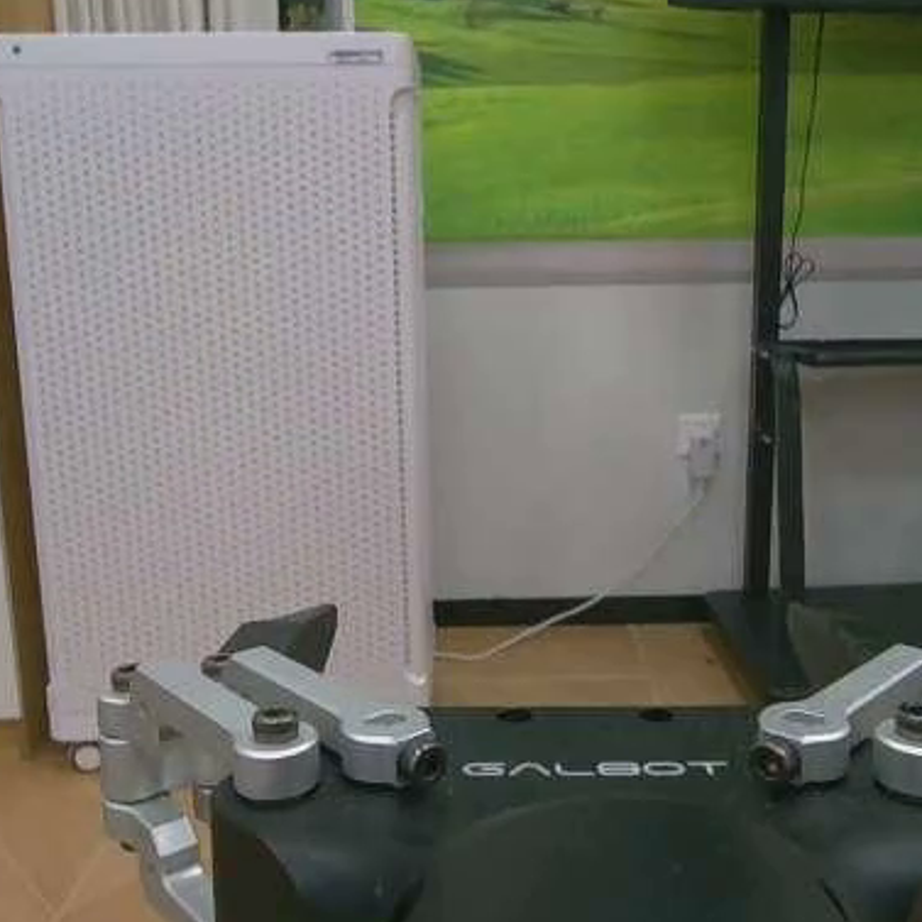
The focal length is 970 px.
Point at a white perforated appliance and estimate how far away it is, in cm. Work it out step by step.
Pixel: (206, 365)
Endpoints: (23, 389), (423, 351)
Apparent size = √((423 − 23)² + (389 − 351)²) = 402 px
True size ≈ 55.7 cm
Depth = focal length × true size ÷ apparent size = 970 × 55.7 ÷ 402 = 134.4 cm
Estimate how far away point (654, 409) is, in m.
1.915
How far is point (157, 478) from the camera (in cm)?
136.7
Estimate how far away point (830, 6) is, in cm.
154.9
